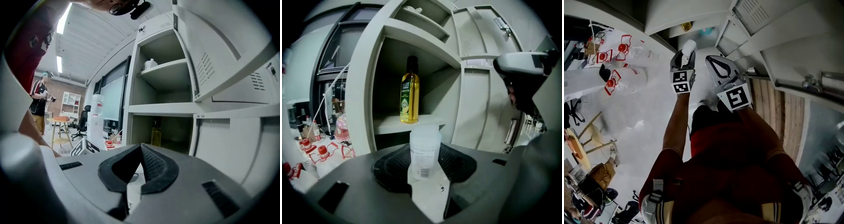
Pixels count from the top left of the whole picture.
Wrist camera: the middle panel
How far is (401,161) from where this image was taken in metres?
0.069

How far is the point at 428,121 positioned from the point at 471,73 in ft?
0.736

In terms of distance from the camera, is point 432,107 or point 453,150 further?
point 432,107

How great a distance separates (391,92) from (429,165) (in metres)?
0.481

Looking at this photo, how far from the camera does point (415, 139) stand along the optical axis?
0.078 metres

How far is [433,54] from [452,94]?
0.506 feet

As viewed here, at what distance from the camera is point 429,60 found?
0.661ft

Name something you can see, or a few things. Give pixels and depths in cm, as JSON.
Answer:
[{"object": "jar", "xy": [424, 151], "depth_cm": 7.6}, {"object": "yellow oil bottle", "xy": [409, 98], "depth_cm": 17.7}, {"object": "locker shelf", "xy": [392, 126], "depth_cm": 15.7}]

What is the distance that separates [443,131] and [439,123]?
0.193ft

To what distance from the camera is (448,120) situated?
257mm

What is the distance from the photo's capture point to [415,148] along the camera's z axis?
0.079 metres

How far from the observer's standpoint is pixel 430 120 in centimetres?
23.6

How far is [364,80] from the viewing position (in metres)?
0.071

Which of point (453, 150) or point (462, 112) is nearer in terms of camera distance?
point (453, 150)

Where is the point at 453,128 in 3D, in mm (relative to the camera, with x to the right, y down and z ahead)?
(119, 64, 233)

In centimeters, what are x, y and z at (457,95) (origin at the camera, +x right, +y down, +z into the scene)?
(12.8, -6.0, 22.3)

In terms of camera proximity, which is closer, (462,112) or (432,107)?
(462,112)

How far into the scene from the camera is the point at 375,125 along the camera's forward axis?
0.144m
